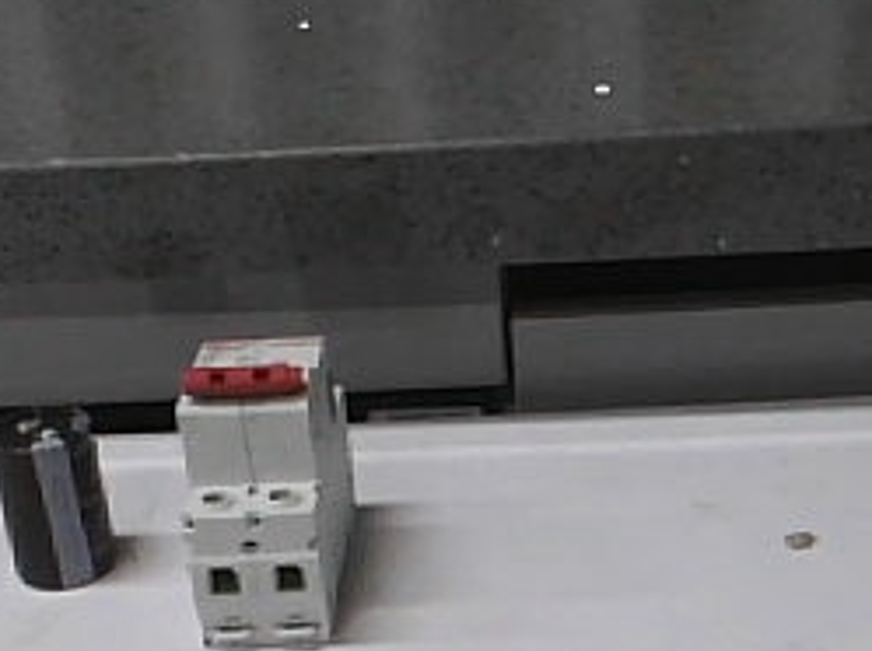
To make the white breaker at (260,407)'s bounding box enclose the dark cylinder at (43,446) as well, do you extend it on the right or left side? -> Left.
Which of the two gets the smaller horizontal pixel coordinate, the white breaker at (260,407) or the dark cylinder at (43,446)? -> The dark cylinder.
